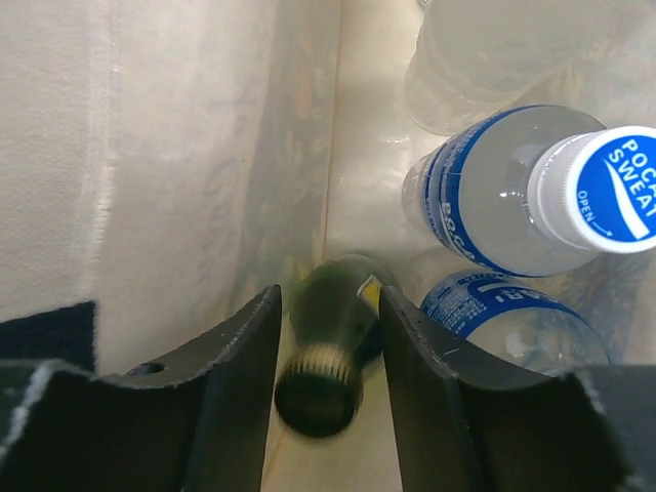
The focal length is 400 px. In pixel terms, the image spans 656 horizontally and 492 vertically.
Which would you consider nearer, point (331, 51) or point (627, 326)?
point (627, 326)

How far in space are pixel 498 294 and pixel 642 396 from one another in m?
0.13

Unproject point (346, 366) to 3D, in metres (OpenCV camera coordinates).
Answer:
(0.005, 0.040, 0.137)

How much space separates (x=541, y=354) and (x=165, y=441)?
0.12 m

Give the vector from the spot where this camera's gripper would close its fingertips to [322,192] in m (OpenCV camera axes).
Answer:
(-0.006, -0.057, 0.133)

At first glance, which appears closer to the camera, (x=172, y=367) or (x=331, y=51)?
(x=172, y=367)

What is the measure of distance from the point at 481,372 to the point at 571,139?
0.07 meters

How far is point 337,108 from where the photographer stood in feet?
0.94

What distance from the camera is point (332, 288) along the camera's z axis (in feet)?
0.66

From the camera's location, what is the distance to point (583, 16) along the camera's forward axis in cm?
12.6

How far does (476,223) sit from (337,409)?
7.7 centimetres

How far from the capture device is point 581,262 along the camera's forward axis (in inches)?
5.01

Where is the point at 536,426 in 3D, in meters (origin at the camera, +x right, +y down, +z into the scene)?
(0.022, 0.019, 0.043)

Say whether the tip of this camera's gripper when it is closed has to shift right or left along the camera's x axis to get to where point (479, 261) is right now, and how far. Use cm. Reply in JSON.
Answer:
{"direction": "right", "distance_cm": 5.7}

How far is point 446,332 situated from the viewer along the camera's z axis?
98 millimetres

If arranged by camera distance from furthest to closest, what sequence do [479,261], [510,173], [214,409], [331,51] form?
[331,51], [479,261], [510,173], [214,409]

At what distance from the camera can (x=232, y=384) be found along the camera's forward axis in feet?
0.26

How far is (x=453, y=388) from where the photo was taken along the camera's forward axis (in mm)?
62

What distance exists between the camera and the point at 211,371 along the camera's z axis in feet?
0.24

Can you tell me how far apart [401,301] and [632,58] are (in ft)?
0.46

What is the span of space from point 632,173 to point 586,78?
125 millimetres

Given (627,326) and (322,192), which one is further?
(322,192)

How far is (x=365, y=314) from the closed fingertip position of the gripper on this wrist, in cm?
4.3

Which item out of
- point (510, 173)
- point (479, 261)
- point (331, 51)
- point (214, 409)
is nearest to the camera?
point (214, 409)

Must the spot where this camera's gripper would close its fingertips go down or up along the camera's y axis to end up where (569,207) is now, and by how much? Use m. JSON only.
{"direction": "up", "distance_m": 0.027}

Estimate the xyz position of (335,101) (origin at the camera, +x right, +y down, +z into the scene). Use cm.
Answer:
(0.2, -10.5, 28.6)

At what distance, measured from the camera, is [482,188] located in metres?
0.13
